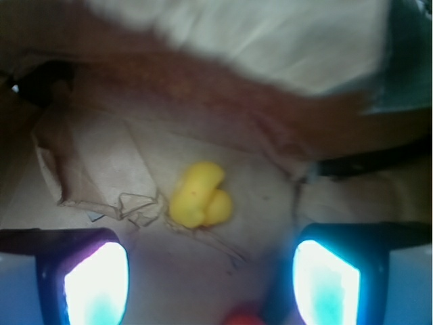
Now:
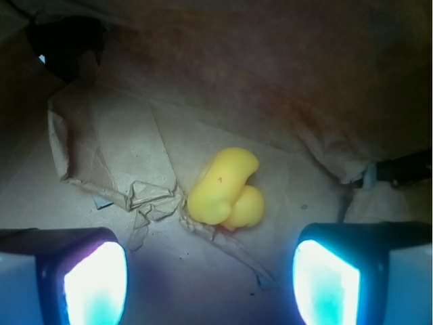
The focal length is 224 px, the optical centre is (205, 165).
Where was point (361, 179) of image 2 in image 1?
[306, 177]
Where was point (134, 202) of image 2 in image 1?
[123, 212]
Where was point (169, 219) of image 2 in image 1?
[155, 223]
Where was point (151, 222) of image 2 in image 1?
[140, 227]
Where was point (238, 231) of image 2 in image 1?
[213, 227]
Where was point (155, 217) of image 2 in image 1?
[143, 222]
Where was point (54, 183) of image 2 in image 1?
[49, 204]
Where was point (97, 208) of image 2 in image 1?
[91, 220]
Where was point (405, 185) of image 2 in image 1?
[342, 178]
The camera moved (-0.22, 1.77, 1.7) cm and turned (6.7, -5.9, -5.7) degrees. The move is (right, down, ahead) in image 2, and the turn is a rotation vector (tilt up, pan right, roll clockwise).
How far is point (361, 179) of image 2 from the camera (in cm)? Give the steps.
Same point in image 1: (306, 177)
Lens distortion: too large to triangulate
Estimated depth ~ 9.0 cm
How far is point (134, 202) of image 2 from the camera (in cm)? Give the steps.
Same point in image 1: (123, 212)
Lens distortion: small
Without the rotation = (123, 212) rotated by (-6.7, 5.9, 5.7) degrees = (141, 231)
Parallax in y = 231 - 202 = 29 px
Pixels from centre = 231 - 165 = 66 px
Depth = (focal length * move down - pixels from centre * move ahead) / parallax = (224 * 1.77 - 66 * 1.7) / 29 = (396.48 - 112.2) / 29 = 284.28 / 29 = 9.8 cm
